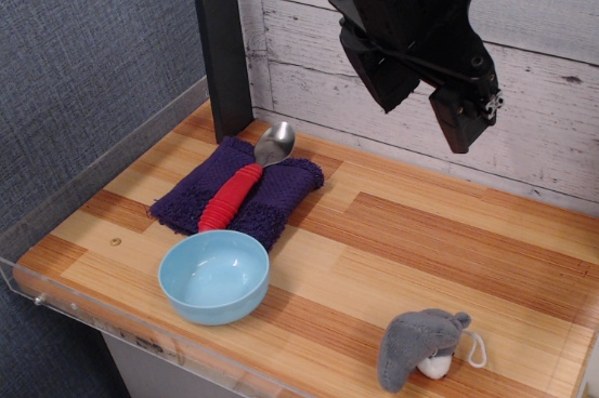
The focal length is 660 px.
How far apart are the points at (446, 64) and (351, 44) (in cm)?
6.5
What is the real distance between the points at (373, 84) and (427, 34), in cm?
6.0
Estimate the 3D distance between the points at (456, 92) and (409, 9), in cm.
4.0
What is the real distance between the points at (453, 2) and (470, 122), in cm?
5.8
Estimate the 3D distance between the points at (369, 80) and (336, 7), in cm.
4.1
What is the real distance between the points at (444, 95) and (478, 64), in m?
0.02
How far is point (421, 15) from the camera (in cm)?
27.7
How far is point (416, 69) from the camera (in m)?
0.31
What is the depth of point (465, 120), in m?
0.30
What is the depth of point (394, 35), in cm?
27.7
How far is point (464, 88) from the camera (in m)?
0.28
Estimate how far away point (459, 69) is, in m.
0.27
